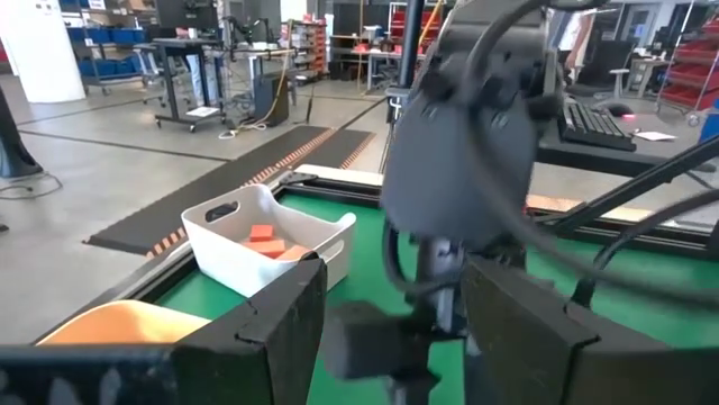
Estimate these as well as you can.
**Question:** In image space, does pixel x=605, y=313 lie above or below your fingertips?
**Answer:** below

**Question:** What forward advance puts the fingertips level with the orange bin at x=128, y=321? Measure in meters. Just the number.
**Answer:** 0.162

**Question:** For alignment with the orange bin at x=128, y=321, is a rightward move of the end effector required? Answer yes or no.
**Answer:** no

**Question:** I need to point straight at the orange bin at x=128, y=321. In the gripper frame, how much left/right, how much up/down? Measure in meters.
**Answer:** left: 0.214, down: 0.145

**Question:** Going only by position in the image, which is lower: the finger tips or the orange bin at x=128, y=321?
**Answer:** the orange bin at x=128, y=321

